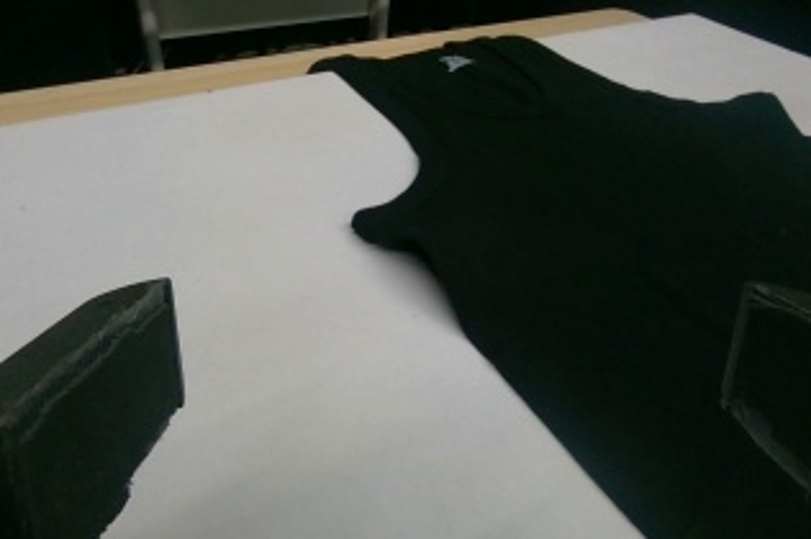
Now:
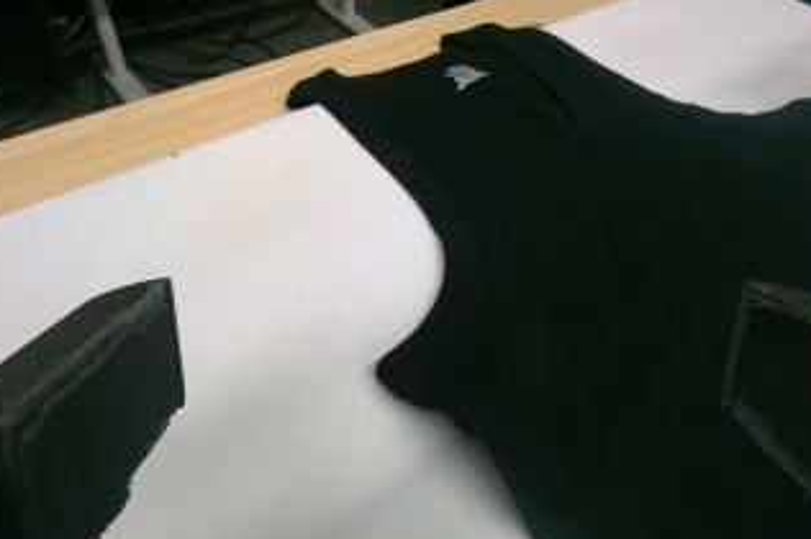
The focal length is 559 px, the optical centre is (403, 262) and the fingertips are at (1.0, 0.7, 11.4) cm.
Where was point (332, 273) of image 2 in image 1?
[326, 167]
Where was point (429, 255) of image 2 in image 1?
[408, 163]
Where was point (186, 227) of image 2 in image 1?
[211, 132]
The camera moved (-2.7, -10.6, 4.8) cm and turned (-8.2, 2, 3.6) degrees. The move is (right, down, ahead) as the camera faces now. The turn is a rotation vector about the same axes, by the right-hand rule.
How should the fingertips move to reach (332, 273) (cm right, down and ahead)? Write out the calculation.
In image 1: (326, 167)
Lens distortion: small
Without the rotation = (326, 167) rotated by (8.2, -2, -3.6) degrees = (294, 87)
Parallax in y = 87 − 273 = -186 px
Pixels from centre = 87 − 262 = -175 px
Depth = (focal length × move down − pixels from centre × move ahead) / parallax = (559 × (-10.6) − (-175) × 4.8) / (-186) = (-5925.4 − (-840)) / (-186) = -5085.4 / (-186) = 27.3 cm
Right of the camera = (x − centre x) × depth / focal length = (332 − 403) × 27.3 / 559 = -3.5 cm
Down from the camera = (y − centre y) × depth / focal length = (273 − 262) × 27.3 / 559 = 0.5 cm
Offset = (right, down, depth) − fingertips = (-3.5, 0.5, 27.3) − (1.0, 0.7, 11.4) = (-4.5, -0.2, 15.9) cm
Between the fingers? no
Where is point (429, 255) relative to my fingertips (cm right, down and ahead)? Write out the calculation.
In image 1: (408, 163)
Lens distortion: small
Without the rotation = (408, 163) rotated by (8.2, -2, -3.6) degrees = (379, 78)
Parallax in y = 78 − 255 = -177 px
Pixels from centre = 78 − 262 = -184 px
Depth = (focal length × move down − pixels from centre × move ahead) / parallax = (559 × (-10.6) − (-184) × 4.8) / (-177) = (-5925.4 − (-883.2)) / (-177) = -5042.2 / (-177) = 28.5 cm
Right of the camera = (x − centre x) × depth / focal length = (429 − 403) × 28.5 / 559 = 1.3 cm
Down from the camera = (y − centre y) × depth / focal length = (255 − 262) × 28.5 / 559 = -0.4 cm
Offset = (right, down, depth) − fingertips = (1.3, -0.4, 28.5) − (1.0, 0.7, 11.4) = (0.3, -1.1, 17.1) cm
Between the fingers? no
